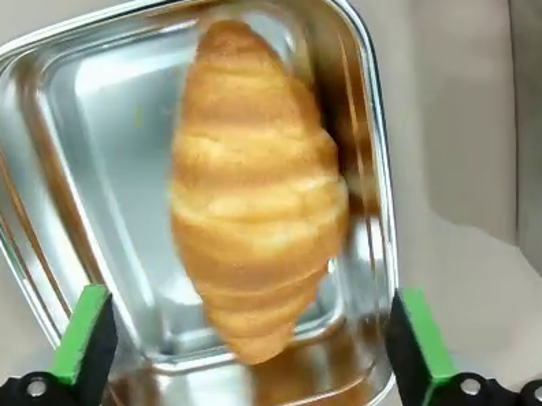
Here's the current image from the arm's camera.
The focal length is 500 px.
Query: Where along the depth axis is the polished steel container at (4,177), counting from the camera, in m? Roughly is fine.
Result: 0.15
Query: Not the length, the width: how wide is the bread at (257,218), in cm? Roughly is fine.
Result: 6
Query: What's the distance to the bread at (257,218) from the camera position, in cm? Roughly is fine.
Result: 16
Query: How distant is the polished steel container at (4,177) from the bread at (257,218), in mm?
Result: 86
